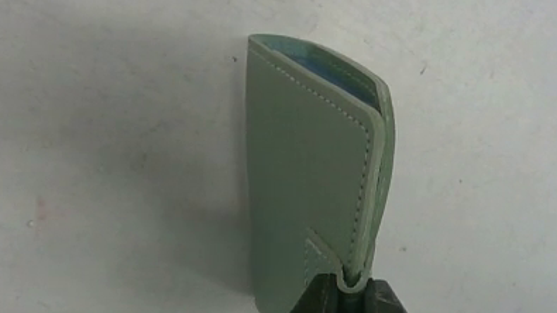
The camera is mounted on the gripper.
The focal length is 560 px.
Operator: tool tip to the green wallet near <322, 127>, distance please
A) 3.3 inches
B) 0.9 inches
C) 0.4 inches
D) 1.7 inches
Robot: D
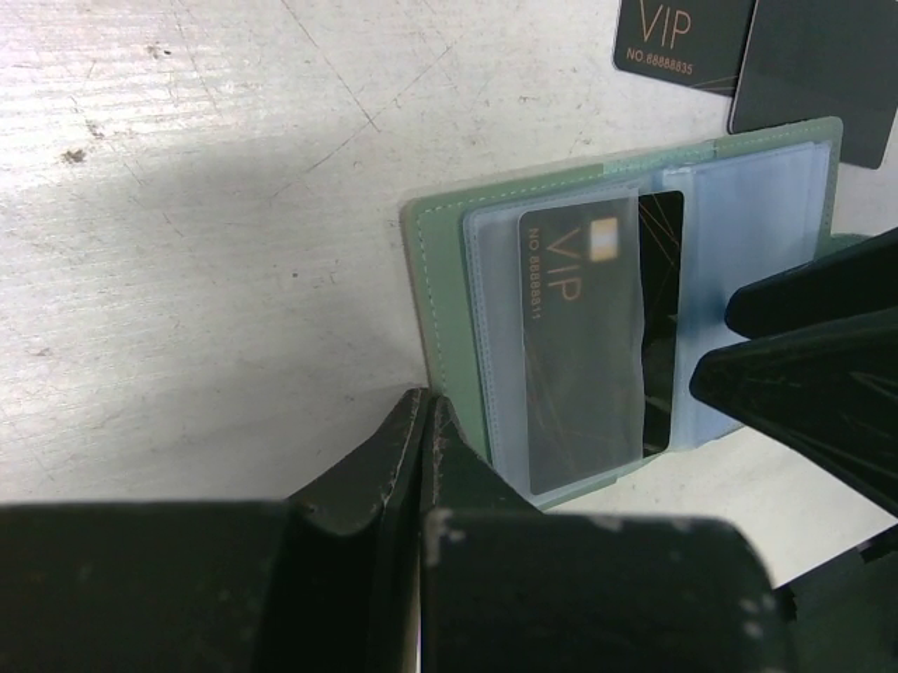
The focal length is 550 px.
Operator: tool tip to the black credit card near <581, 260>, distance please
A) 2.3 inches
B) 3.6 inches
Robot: A
